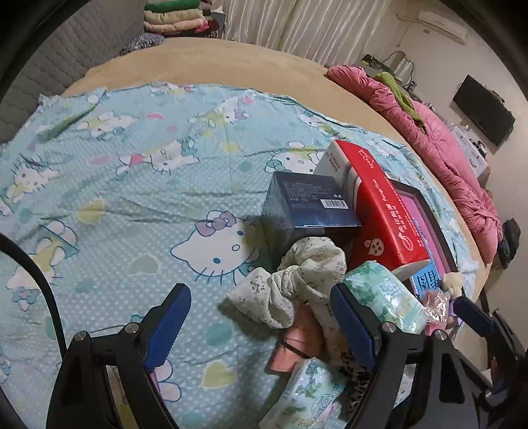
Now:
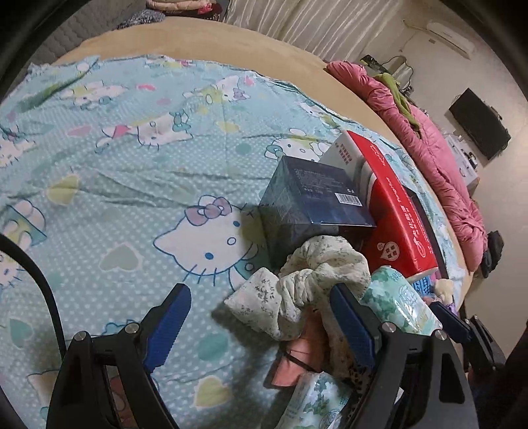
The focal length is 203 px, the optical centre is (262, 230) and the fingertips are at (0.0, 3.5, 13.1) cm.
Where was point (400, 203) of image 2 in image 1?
[386, 202]
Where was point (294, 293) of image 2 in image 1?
[281, 285]
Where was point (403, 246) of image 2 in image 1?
[387, 241]
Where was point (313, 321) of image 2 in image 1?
[308, 314]
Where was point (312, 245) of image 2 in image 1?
[299, 246]
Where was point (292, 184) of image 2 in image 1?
[280, 195]
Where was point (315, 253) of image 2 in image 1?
[301, 252]
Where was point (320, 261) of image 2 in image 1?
[304, 257]
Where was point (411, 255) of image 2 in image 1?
[395, 249]
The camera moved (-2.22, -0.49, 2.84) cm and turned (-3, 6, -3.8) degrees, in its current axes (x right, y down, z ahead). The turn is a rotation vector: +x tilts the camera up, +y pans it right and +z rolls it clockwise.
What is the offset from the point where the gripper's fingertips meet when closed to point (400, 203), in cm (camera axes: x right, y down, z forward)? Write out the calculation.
Same point in image 1: (386, 202)
Lens distortion: too large to triangulate
Estimated depth: about 15.9 cm
Right of the camera: about 13.2 cm
Down from the camera: about -2.6 cm
From the fingertips = (right, down, depth) - fingertips = (13.2, -2.6, 15.9) - (0.0, 3.5, 13.1) = (13.2, -6.1, 2.8) cm
Between the fingers? no
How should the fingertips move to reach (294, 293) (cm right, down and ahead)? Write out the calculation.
Same point in image 1: (281, 285)
Lens distortion: small
With the camera's turn undone = (281, 285) rotated by (3, -6, 3.8) degrees = (256, 274)
Parallax in x = 256 - 294 = -38 px
Pixels from centre = 256 - 262 = -6 px
Depth = (focal length * move right - pixels from centre * move ahead) / parallax = (203 * (-2.22) - (-6) * 2.84) / (-38) = (-450.66 - (-17.04)) / (-38) = -433.62 / (-38) = 11.4 cm
Right of the camera: about 1.9 cm
Down from the camera: about 3.7 cm
From the fingertips = (right, down, depth) - fingertips = (1.9, 3.7, 11.4) - (0.0, 3.5, 13.1) = (1.9, 0.2, -1.7) cm
Between the fingers? yes
